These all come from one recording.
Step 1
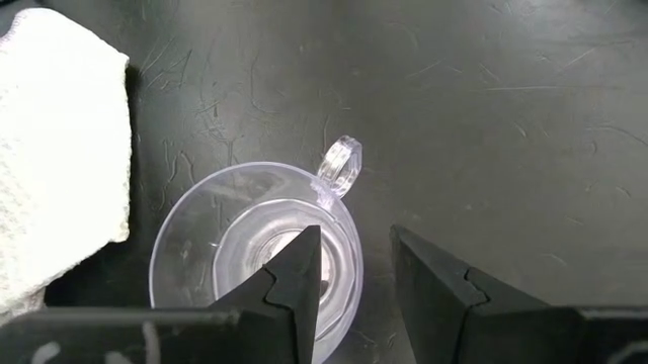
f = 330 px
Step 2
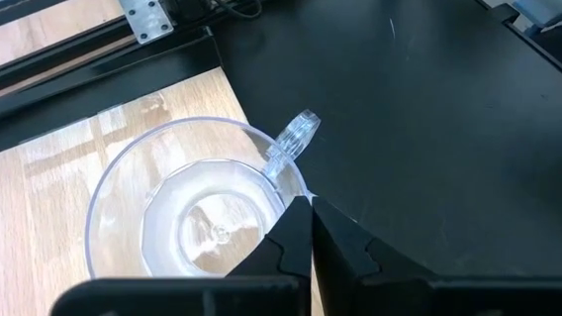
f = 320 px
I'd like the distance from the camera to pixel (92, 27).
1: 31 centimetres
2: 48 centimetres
2
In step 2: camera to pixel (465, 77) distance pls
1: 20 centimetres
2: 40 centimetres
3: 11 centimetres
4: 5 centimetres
2
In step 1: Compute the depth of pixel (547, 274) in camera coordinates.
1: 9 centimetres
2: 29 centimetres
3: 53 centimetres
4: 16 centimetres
4
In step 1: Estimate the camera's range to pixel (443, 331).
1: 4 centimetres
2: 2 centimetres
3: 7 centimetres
3
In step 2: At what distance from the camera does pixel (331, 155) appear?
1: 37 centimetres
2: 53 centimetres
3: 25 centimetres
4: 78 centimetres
1
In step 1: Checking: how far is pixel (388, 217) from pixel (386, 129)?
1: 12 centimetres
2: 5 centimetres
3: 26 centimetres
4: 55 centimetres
2
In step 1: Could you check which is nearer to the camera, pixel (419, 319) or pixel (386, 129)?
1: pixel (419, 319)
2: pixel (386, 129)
1
